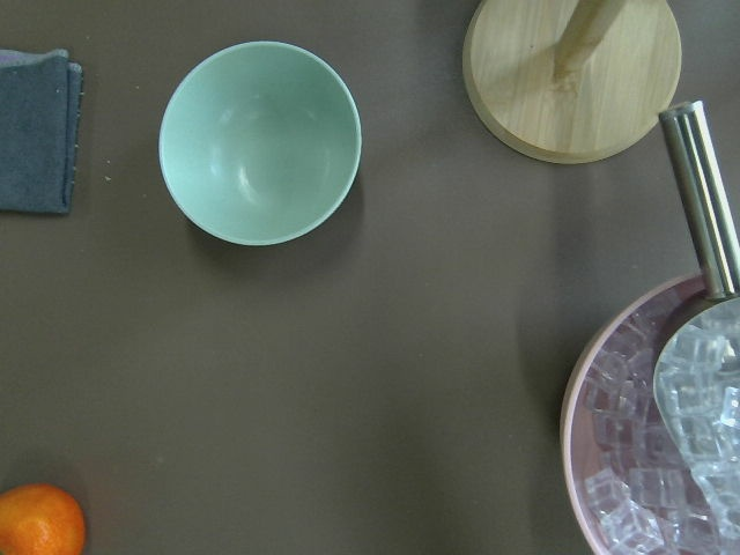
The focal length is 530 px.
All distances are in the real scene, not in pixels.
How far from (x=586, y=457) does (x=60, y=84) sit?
1.530 ft

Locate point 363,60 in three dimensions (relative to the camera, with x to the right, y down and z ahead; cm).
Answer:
(-0.6, -16.2, 40.3)

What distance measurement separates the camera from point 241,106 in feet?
1.267

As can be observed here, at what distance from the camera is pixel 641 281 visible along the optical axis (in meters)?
0.375

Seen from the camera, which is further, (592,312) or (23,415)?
(23,415)

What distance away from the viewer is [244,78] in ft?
1.219

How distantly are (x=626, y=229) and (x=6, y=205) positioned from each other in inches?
18.32

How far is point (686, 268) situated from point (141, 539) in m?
0.441

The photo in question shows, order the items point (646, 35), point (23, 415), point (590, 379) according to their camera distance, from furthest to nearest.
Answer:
point (23, 415)
point (646, 35)
point (590, 379)

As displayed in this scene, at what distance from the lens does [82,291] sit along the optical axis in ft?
1.358

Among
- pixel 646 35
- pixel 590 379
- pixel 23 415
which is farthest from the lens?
pixel 23 415

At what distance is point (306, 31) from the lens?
0.409 meters

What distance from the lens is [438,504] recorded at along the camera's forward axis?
38.0cm

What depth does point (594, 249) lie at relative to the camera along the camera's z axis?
14.92 inches

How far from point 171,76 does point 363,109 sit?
154mm

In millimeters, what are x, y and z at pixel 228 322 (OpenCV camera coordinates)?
(-107, 35, 402)

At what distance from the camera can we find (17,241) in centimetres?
42.1

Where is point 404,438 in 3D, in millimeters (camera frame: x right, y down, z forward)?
(23, 117, 385)

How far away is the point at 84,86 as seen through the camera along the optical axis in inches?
16.67

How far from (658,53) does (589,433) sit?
265 millimetres

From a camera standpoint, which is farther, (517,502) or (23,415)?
(23,415)

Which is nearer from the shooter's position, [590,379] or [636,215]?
[590,379]

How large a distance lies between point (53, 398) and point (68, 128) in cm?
21.0
